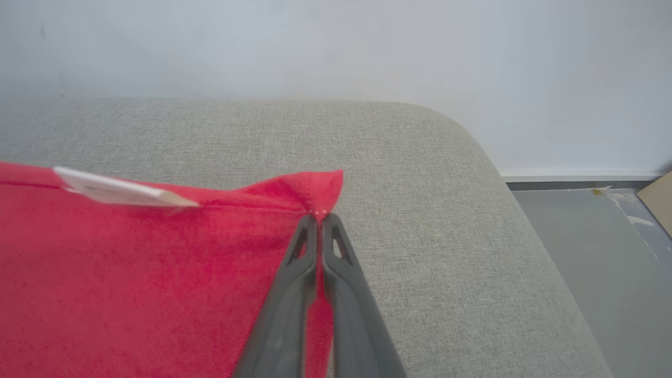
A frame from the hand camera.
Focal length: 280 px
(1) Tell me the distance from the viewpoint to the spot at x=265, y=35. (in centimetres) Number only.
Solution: 34.3
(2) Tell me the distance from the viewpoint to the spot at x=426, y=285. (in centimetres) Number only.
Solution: 16.4
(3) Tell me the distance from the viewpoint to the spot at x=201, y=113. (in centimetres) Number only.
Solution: 24.6
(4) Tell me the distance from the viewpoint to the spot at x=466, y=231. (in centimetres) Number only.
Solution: 19.9
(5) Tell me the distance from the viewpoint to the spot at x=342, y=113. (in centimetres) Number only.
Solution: 27.6
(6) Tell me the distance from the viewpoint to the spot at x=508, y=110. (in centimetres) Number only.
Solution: 47.4
